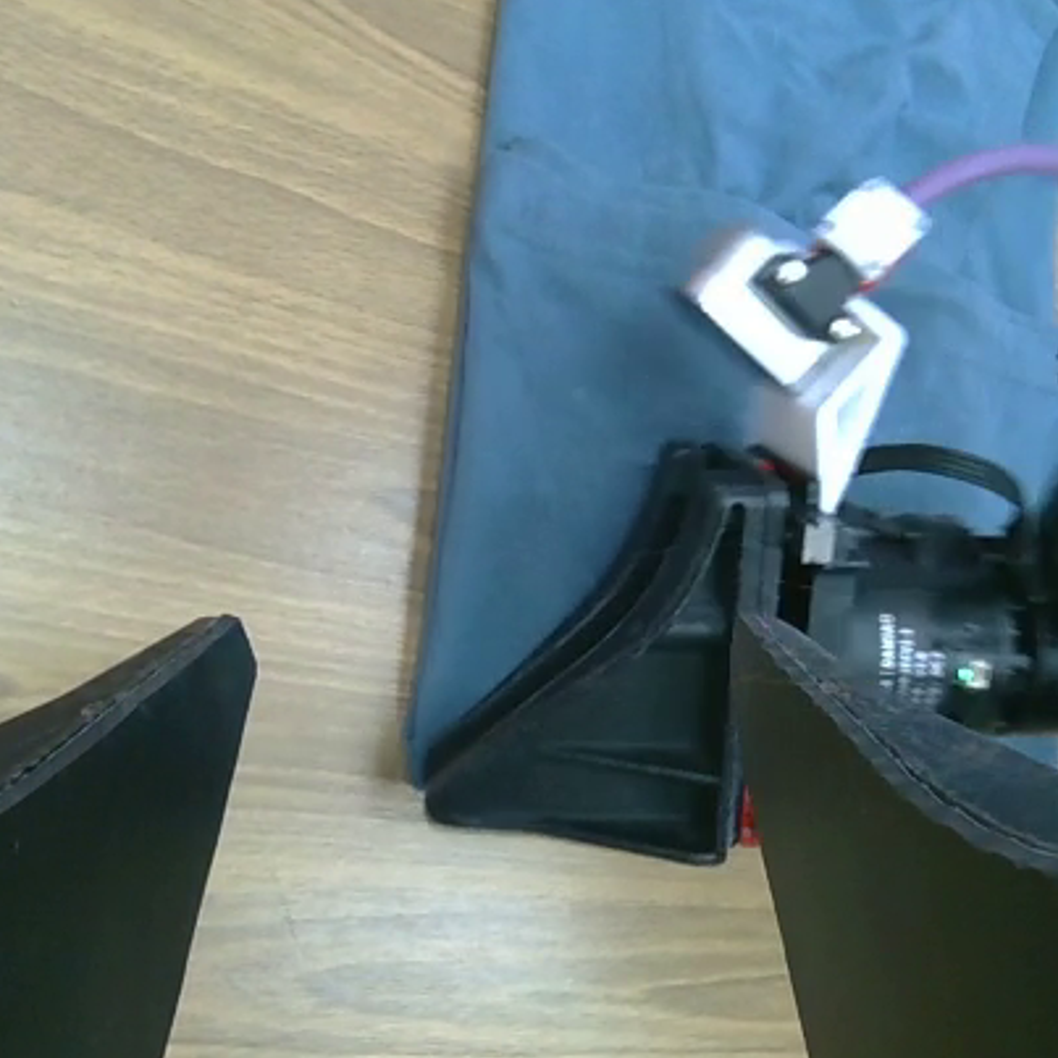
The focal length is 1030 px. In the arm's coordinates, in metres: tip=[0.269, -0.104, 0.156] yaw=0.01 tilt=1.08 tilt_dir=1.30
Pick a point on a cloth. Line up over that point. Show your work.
Cloth: at (723, 53)
Where the gripper would land: (260, 649)
Gap right in the picture ≈ 0.150 m
Gap up in the picture ≈ 0.206 m
Picture right, in the arm's axes = (cos(yaw), sin(yaw)) = (cos(0.01), sin(0.01)) = (1.000, 0.010)
Picture up, in the arm's axes = (-sin(yaw), cos(yaw)) = (-0.010, 1.000)
Move = gap right × picture right + gap up × picture up = 0.150 × (1.000, 0.010) + 0.206 × (-0.010, 1.000) = (0.148, 0.207) m
Goal = tip + move = (0.269, -0.104) + (0.148, 0.207) = (0.417, 0.103) m
Length of the move = √(0.148² + 0.207²) = 0.254 m
Already lined up (within 0.02 m)? 0.254 ≥ 0.02, so no
